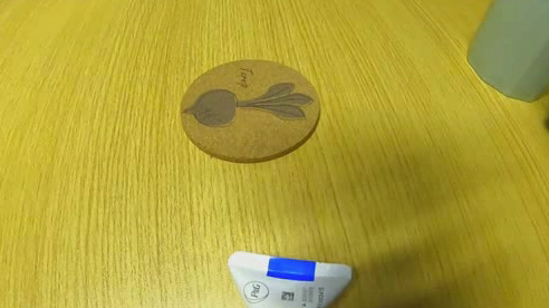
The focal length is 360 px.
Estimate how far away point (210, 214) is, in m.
0.174
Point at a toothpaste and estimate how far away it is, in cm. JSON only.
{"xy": [291, 288], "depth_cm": 13.1}
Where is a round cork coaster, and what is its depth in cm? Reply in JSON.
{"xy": [251, 102], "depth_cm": 20.9}
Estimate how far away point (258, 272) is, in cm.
13.5
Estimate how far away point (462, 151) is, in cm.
20.1
